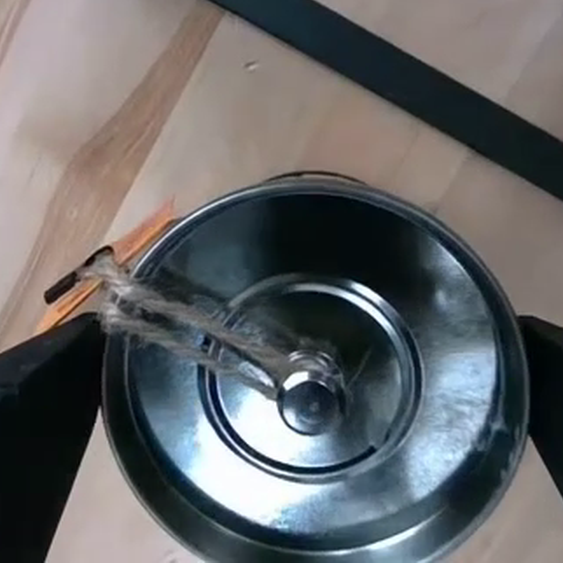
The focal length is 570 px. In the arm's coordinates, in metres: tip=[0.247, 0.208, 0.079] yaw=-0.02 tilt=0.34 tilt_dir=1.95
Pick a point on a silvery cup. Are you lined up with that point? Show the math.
Silvery cup: pixel (310, 392)
Where the gripper would land: (309, 353)
Offset right in the picture ≈ 0.001 m
Offset up in the picture ≈ -0.003 m
Picture right, in the arm's axes = (cos(yaw), sin(yaw)) = (cos(-0.02), sin(-0.02)) = (1.000, -0.020)
Picture up, in the arm's axes = (-sin(yaw), cos(yaw)) = (0.020, 1.000)
Move = offset right × picture right + offset up × picture up = 0.001 × (1.000, -0.020) + (-0.003) × (0.020, 1.000) = (0.001, -0.003) m
New position = tip + move = (0.247, 0.208) + (0.001, -0.003) = (0.248, 0.205) m
Length of the move = √(0.001² + (-0.003)²) = 0.003 m
Lined up (within 0.02 m)? 0.003 < 0.02, so yes
